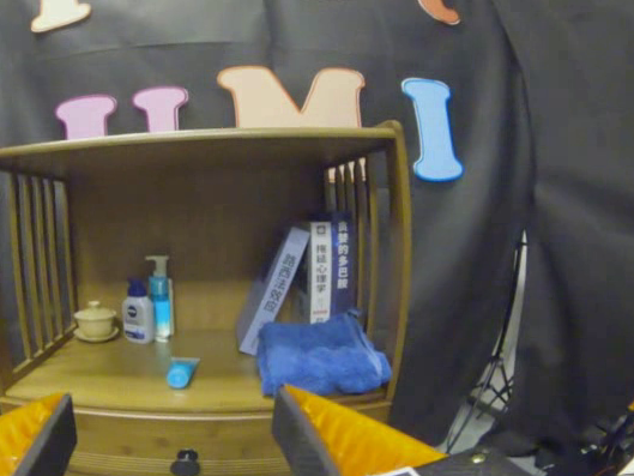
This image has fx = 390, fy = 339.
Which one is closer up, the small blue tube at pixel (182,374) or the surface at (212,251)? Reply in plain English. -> The small blue tube at pixel (182,374) is closer to the camera.
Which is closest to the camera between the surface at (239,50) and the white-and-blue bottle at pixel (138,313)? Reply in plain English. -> It looks like the white-and-blue bottle at pixel (138,313) is nearer.
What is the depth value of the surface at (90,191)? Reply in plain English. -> Roughly 70.0 centimeters from the viewpoint.
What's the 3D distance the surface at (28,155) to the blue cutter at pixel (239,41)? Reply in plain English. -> I can't answer that: there isn't a blue cutter in the photo.
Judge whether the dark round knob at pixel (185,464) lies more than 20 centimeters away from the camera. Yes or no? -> Yes.
